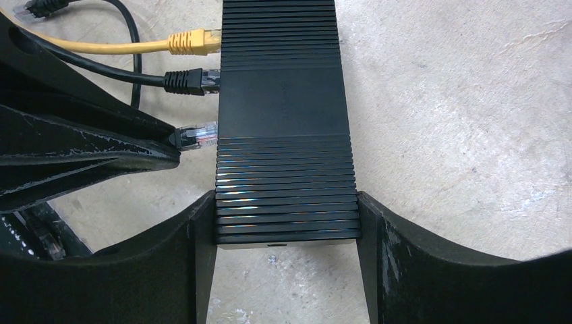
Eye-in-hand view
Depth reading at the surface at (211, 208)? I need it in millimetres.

131

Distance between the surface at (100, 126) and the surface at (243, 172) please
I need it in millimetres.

67

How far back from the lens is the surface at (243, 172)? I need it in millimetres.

139

